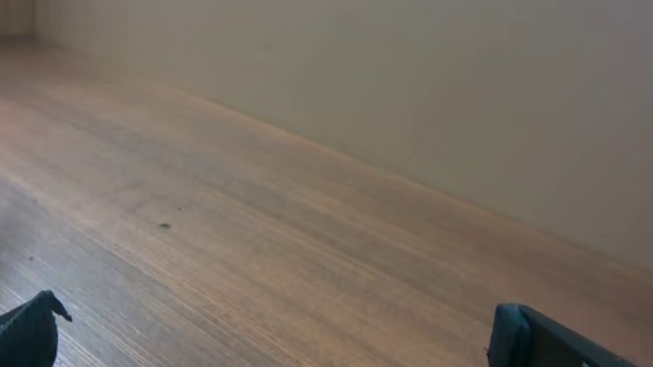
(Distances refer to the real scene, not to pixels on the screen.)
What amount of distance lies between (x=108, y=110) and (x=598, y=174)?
64.3 cm

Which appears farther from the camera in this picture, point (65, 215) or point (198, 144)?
point (198, 144)

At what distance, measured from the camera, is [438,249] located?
50.9 cm

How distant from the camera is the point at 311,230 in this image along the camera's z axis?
0.48m

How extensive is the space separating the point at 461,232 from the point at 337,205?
5.82 inches

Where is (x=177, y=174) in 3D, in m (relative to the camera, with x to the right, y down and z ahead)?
(-0.175, -0.011, 0.522)

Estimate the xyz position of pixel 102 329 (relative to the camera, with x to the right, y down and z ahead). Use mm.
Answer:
(-157, 103, 311)

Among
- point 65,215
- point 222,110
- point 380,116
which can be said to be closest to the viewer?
point 65,215

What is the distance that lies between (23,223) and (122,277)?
115 mm

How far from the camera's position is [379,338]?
1.222 feet

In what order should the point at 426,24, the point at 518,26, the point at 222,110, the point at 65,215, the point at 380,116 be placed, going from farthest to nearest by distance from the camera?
the point at 222,110
the point at 380,116
the point at 426,24
the point at 518,26
the point at 65,215

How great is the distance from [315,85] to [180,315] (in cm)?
42.4

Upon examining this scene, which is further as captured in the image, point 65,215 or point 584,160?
point 584,160

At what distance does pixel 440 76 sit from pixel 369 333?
1.171ft

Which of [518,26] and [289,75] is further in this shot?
[289,75]

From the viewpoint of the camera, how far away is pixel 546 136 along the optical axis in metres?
0.57

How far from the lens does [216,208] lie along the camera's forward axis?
47.8 centimetres

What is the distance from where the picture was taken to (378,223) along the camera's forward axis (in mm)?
528

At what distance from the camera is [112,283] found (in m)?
0.35

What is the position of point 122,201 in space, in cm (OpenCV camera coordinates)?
(-20.8, 1.8, 45.1)

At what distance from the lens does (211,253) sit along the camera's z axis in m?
0.41

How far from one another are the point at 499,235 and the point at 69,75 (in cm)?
70.6

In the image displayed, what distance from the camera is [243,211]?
1.599 ft
